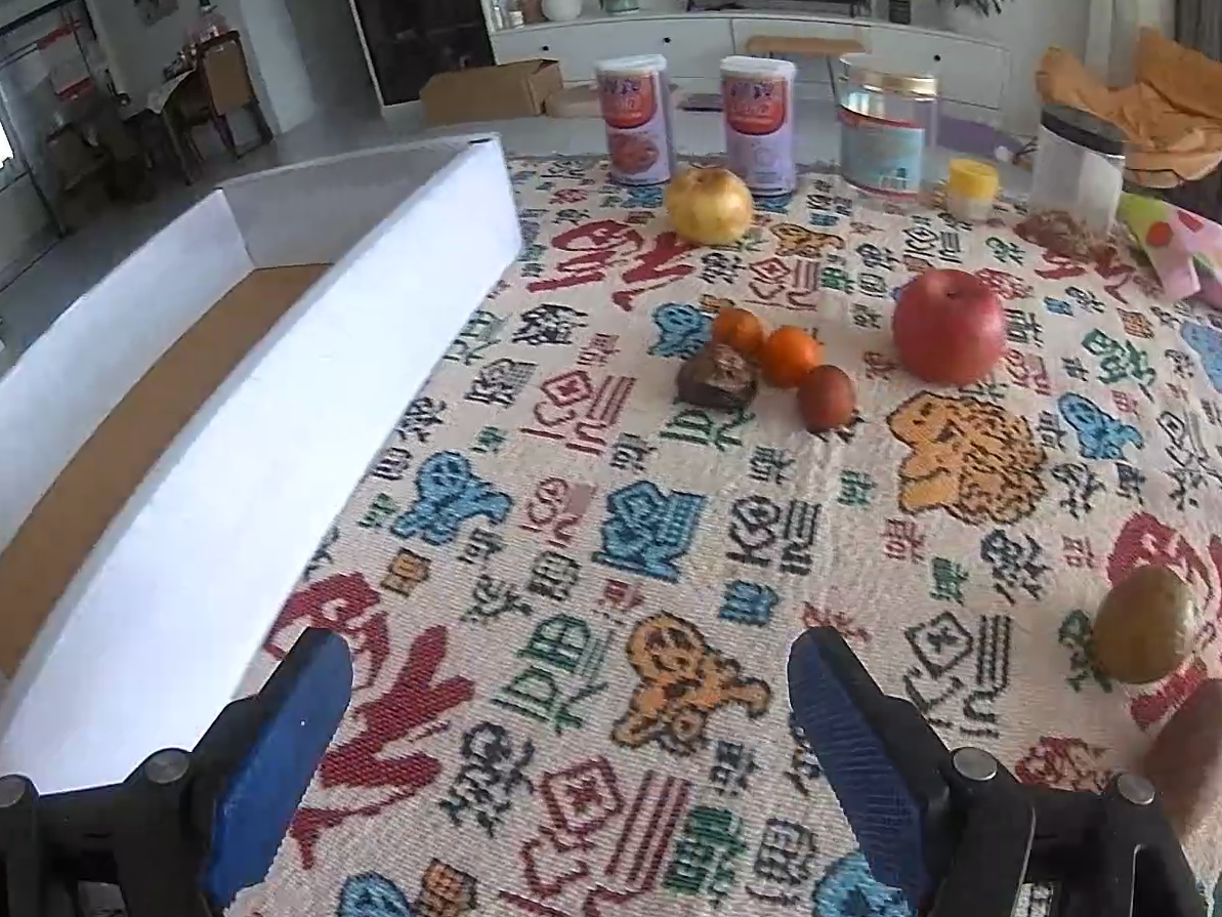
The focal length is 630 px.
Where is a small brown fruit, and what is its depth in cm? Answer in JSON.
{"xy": [825, 396], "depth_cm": 28.1}
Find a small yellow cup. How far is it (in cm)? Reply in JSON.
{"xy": [972, 188], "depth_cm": 40.2}
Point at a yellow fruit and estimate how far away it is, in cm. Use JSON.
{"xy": [708, 204], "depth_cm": 40.6}
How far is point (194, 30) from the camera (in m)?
3.02
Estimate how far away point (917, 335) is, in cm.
28.7
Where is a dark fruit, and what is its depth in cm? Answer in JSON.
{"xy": [714, 376], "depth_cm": 30.3}
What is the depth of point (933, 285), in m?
0.28
